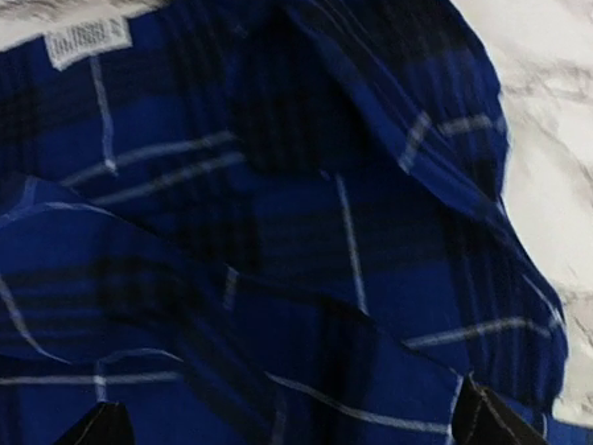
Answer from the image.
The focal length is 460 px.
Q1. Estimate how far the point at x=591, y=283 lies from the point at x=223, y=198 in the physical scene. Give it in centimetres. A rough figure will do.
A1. 20 cm

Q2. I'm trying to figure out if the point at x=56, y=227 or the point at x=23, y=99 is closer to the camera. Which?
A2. the point at x=56, y=227

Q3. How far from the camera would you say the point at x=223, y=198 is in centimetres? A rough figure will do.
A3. 22 cm

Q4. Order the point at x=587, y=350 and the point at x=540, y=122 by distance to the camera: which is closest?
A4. the point at x=587, y=350

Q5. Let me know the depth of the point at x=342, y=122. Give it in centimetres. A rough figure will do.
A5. 21 cm

